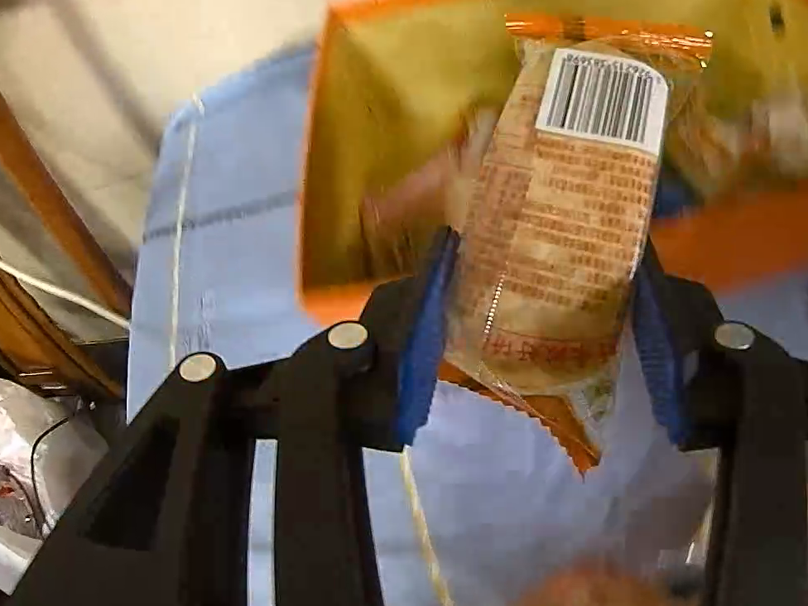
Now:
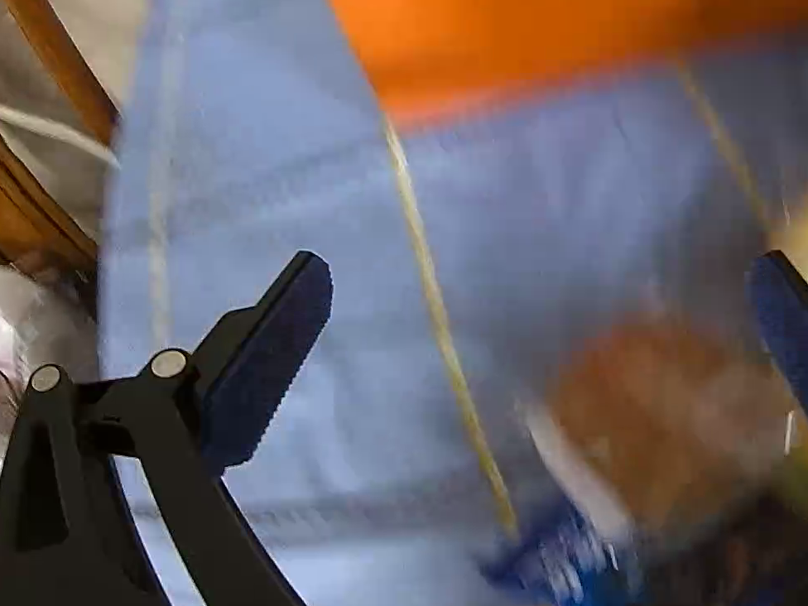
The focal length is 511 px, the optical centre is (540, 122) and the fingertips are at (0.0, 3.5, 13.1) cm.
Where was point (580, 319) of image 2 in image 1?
[543, 554]
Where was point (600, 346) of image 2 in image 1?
[554, 582]
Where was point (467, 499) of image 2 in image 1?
out of view
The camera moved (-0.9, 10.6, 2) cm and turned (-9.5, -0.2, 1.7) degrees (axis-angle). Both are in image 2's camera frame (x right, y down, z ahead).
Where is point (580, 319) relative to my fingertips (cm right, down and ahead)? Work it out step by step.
Match in image 1: (543, 554)
Lens distortion: too large to triangulate
Estimated depth ≈ 21.9 cm
Right of the camera ≈ 1.8 cm
Down from the camera ≈ 8.9 cm
Offset = (right, down, depth) - fingertips = (1.8, 8.9, 21.9) - (0.0, 3.5, 13.1) = (1.8, 5.4, 8.8) cm
Between the fingers? no
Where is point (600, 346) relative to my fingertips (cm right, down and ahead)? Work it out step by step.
Match in image 1: (554, 582)
Lens distortion: too large to triangulate
Estimated depth ≈ 20.9 cm
Right of the camera ≈ 2.7 cm
Down from the camera ≈ 9.9 cm
Offset = (right, down, depth) - fingertips = (2.7, 9.9, 20.9) - (0.0, 3.5, 13.1) = (2.7, 6.4, 7.8) cm
Between the fingers? no
